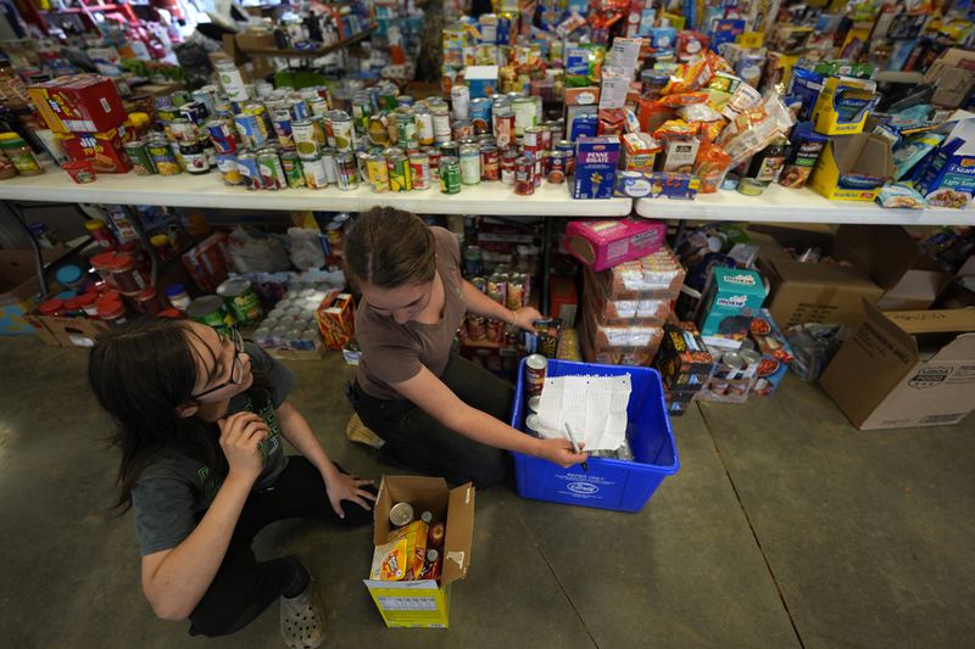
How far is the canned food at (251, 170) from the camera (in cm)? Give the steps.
Endpoints: (244, 151), (254, 189)
True span ≈ 16.2 cm
Span in the image = √((254 - 244)² + (189 - 151)²) = 39 px
Focal length ≈ 430 px
Depth = focal length · true span / span in the image = 430 · 16.2 / 39 = 178.6 cm
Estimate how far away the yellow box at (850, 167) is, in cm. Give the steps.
Endpoints: (812, 169), (893, 169)
True span ≈ 30.7 cm
Span in the image = 893 - 812 = 81 px
Depth = focal length · true span / span in the image = 430 · 30.7 / 81 = 163.0 cm
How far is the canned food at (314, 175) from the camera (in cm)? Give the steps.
Endpoints: (311, 159), (318, 189)
True span ≈ 12.5 cm
Span in the image = √((318 - 311)² + (189 - 159)²) = 31 px
Depth = focal length · true span / span in the image = 430 · 12.5 / 31 = 173.4 cm
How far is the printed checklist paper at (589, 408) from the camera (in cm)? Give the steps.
Endpoints: (535, 412), (627, 412)
True span ≈ 32.4 cm
Span in the image = 627 - 535 = 92 px
Depth = focal length · true span / span in the image = 430 · 32.4 / 92 = 151.4 cm
